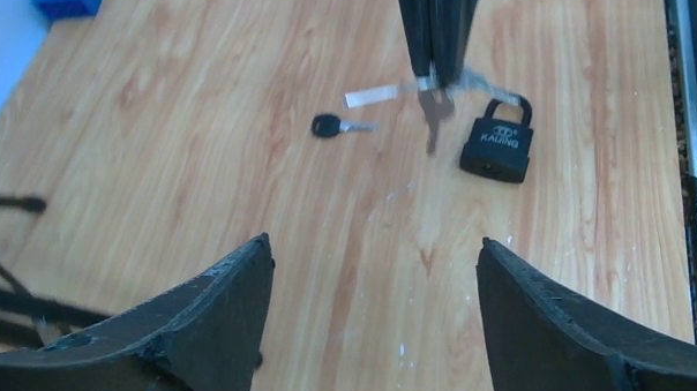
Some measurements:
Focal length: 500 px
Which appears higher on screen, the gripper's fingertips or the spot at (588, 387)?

The gripper's fingertips

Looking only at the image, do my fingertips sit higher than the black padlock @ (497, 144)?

No

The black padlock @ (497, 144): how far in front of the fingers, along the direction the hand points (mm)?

219

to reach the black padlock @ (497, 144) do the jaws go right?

Yes

